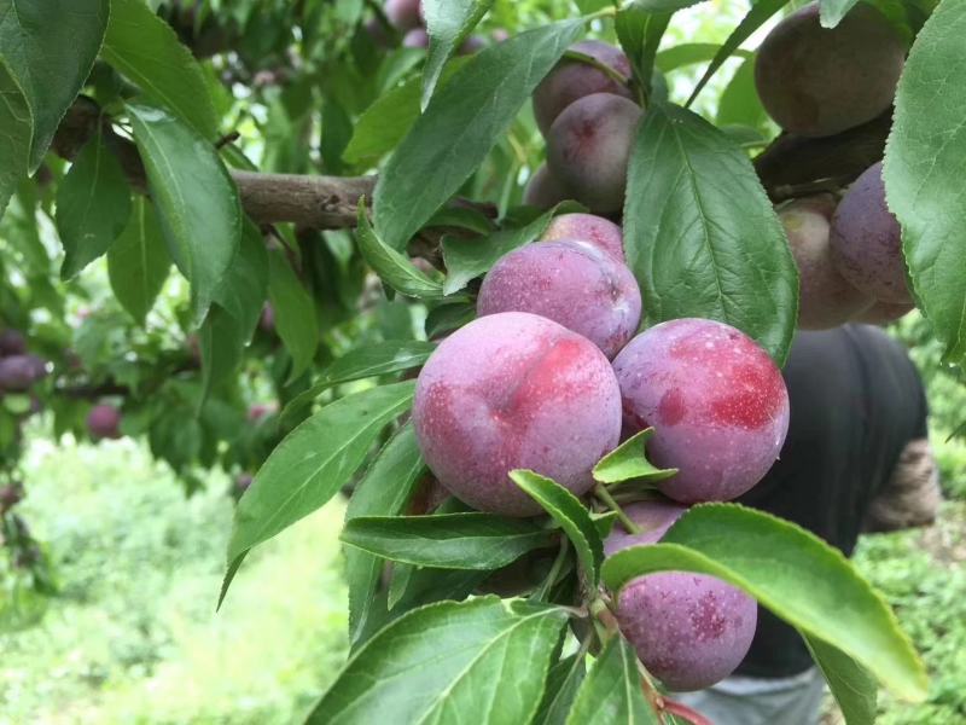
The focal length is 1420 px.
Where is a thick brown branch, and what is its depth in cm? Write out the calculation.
Position in the image: (250, 186)
Opposite edges: (57, 131), (354, 213)
Span in the image = √((354 − 57)² + (213 − 131)²) = 308 px
True span ≈ 13.2 cm
Depth = focal length × true span / span in the image = 1420 × 13.2 / 308 = 60.9 cm
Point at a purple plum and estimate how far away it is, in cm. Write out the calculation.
Position in the image: (703, 405)
Opposite edges: (657, 325), (751, 485)
Span in the image = √((751 − 657)² + (485 − 325)²) = 186 px
True span ≈ 5.4 cm
Depth = focal length × true span / span in the image = 1420 × 5.4 / 186 = 41.2 cm
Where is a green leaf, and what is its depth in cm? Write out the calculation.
Position in the image: (785, 584)
Opposite edges: (669, 531), (925, 673)
Span in the image = √((925 − 669)² + (673 − 531)²) = 293 px
True span ≈ 6.8 cm
Depth = focal length × true span / span in the image = 1420 × 6.8 / 293 = 33.0 cm
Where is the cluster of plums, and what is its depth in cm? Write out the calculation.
Position in the image: (594, 406)
Opposite edges: (496, 265), (750, 642)
Span in the image = √((750 − 496)² + (642 − 265)²) = 455 px
True span ≈ 13.0 cm
Depth = focal length × true span / span in the image = 1420 × 13.0 / 455 = 40.6 cm
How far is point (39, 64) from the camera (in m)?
0.435
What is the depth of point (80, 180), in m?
0.584
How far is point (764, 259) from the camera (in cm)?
48.1
